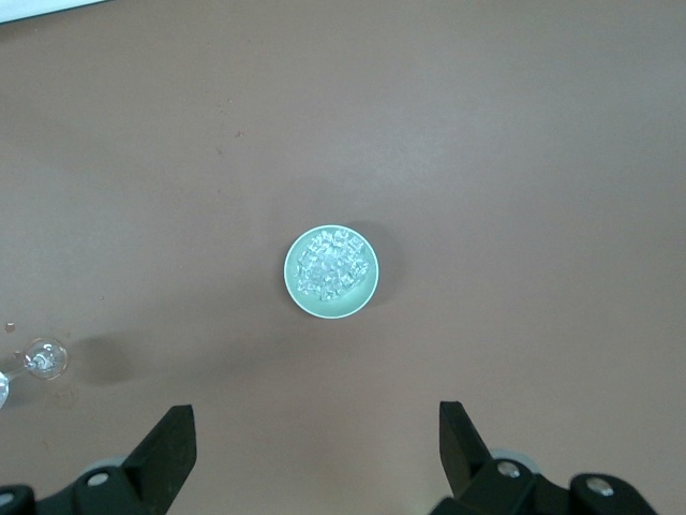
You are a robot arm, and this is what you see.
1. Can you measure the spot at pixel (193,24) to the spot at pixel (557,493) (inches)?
27.5 in.
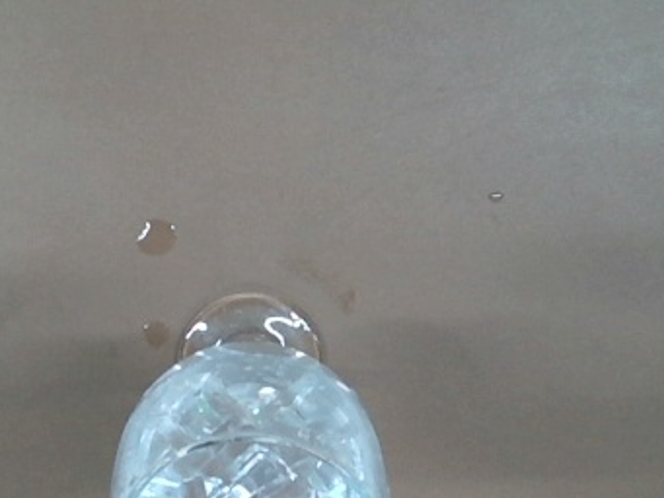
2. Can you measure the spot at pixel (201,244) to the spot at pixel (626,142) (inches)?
7.9 in.
